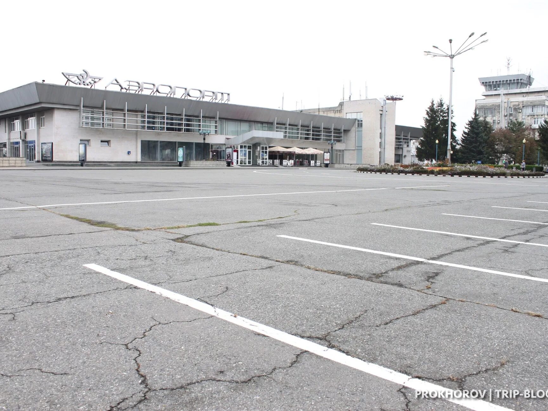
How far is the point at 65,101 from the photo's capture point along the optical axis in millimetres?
49457

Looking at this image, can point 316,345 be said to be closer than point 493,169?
Yes

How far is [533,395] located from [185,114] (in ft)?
198

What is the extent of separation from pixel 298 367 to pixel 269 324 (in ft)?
2.50

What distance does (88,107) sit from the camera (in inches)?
2032

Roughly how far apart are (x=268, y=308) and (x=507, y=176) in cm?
4107

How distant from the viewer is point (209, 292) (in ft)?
15.3

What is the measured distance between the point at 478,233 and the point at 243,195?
8.58 metres

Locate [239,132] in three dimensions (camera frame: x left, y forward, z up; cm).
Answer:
(523, 6823, 1093)

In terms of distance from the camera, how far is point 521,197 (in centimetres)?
1758

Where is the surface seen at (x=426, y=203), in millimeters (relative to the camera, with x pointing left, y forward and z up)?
(-4715, 14194, 74)

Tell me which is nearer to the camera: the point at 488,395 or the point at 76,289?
the point at 488,395

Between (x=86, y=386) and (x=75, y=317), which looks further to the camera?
(x=75, y=317)

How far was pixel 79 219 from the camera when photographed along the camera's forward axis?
928 centimetres

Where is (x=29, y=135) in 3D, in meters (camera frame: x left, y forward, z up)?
(29.40, 54.80, 8.34)

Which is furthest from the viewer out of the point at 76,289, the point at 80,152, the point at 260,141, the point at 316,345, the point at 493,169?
the point at 260,141

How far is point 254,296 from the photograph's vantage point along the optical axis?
4.55 m

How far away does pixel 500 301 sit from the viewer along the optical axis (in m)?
4.61

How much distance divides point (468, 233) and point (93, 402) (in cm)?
768

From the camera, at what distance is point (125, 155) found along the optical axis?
2192 inches

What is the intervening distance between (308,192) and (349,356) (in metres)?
14.2

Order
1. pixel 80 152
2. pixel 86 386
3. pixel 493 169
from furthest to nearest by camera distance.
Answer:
pixel 80 152 → pixel 493 169 → pixel 86 386

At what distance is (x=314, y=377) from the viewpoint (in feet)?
9.79
